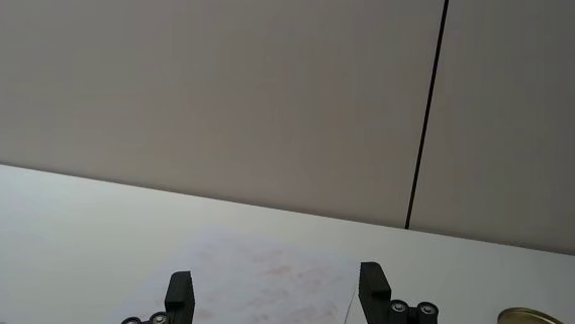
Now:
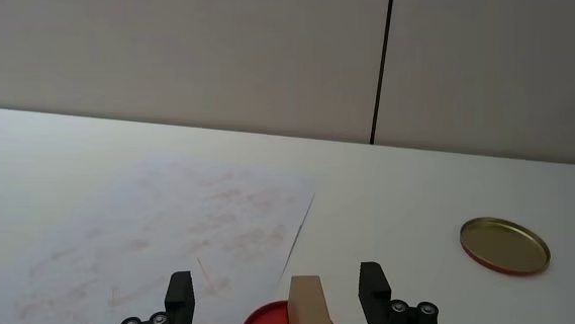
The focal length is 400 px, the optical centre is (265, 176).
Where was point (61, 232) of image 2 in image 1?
[133, 297]
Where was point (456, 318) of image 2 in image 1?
out of view
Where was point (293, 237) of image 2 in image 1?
[343, 315]
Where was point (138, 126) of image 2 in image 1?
[193, 199]
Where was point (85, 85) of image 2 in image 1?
[149, 161]
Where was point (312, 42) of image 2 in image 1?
[357, 137]
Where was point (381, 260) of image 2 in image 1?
out of view
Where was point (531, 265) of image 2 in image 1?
out of view
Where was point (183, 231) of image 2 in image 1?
[242, 303]
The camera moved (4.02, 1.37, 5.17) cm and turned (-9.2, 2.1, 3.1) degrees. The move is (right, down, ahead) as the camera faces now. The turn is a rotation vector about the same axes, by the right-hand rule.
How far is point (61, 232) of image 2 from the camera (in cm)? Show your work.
In image 1: (133, 297)
Lens distortion: small
With the camera's turn undone = (133, 297) rotated by (9.2, -2.1, -3.1) degrees = (127, 238)
Disparity in x = 127 - 61 = 66 px
Pixels from centre = 127 - 265 = -138 px
Depth = (focal length * move right - pixels from centre * move ahead) / disparity = (400 * 4.02 - (-138) * 5.17) / 66 = (1608 - (-713.46)) / 66 = 2321.46 / 66 = 35.2 cm
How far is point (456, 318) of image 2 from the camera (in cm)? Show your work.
In image 1: out of view, so can't triangulate
Depth ≈ 27.0 cm
